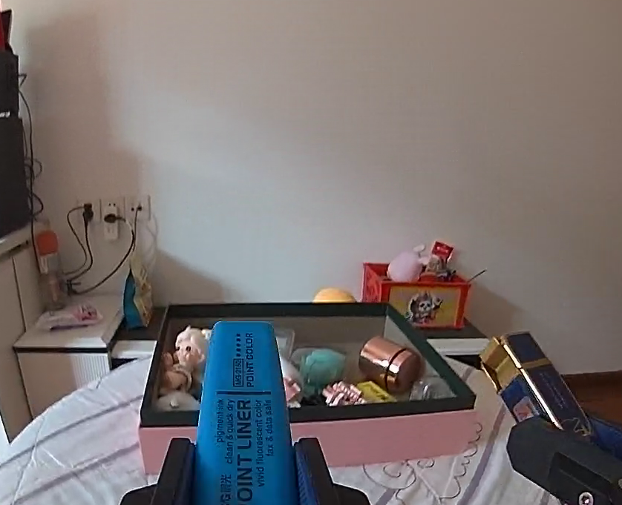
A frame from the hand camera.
more distant of the spot at pixel (338, 187) / the spot at pixel (597, 277): The spot at pixel (597, 277).
viewer distance to the spot at pixel (354, 96): 1.5 m.
distance from camera to the spot at pixel (310, 196): 1.5 m.
